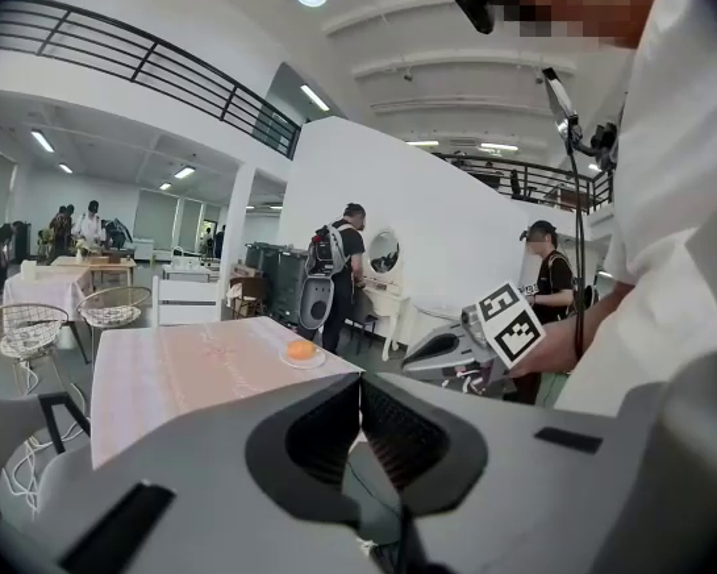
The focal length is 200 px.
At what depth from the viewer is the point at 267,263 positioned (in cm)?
271.7

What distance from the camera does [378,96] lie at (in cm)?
431.9

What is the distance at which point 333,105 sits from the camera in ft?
13.243

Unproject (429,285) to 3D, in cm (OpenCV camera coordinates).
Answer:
(90.0, -2.1, 243.3)

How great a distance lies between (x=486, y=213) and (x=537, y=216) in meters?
2.066

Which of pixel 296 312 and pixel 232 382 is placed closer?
pixel 232 382

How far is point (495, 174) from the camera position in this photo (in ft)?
10.816

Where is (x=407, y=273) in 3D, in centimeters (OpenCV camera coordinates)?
(64.0, -18.0, 255.8)

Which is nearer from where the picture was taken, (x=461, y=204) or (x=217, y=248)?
(x=461, y=204)

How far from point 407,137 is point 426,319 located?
6291 millimetres

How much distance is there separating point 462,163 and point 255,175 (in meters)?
4.313

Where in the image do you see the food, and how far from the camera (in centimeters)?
(299, 350), 61.7 centimeters

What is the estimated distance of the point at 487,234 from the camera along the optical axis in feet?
6.859

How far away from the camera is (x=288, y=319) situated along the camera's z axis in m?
2.490

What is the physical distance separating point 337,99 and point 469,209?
4625 mm

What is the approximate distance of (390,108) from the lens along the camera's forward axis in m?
4.538

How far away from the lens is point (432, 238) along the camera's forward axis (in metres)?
2.399
